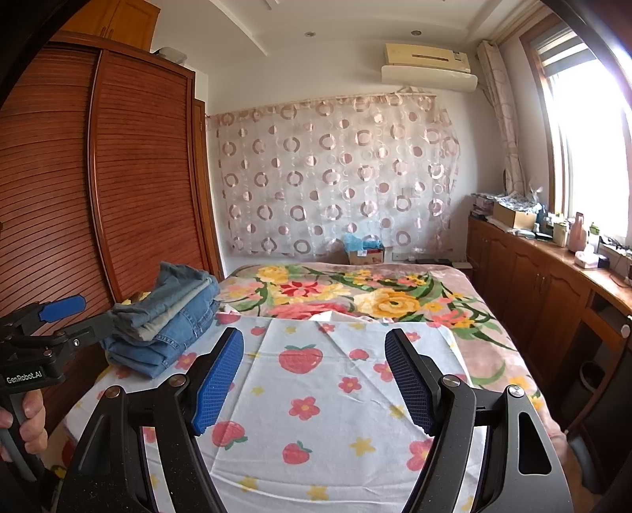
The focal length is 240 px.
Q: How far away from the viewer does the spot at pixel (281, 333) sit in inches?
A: 19.0 inches.
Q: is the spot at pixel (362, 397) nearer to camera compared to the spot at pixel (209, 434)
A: No.
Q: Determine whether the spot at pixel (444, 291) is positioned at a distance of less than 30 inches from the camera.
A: No.
